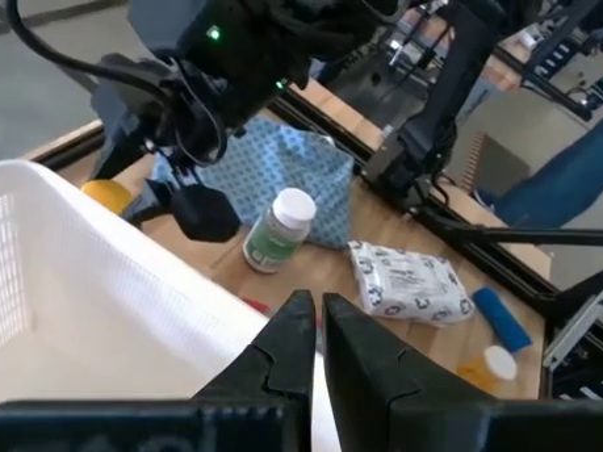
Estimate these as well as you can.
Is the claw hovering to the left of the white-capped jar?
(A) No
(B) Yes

A

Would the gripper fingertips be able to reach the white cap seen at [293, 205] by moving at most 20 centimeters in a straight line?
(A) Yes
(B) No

B

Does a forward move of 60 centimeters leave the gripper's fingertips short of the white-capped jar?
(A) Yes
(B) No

B

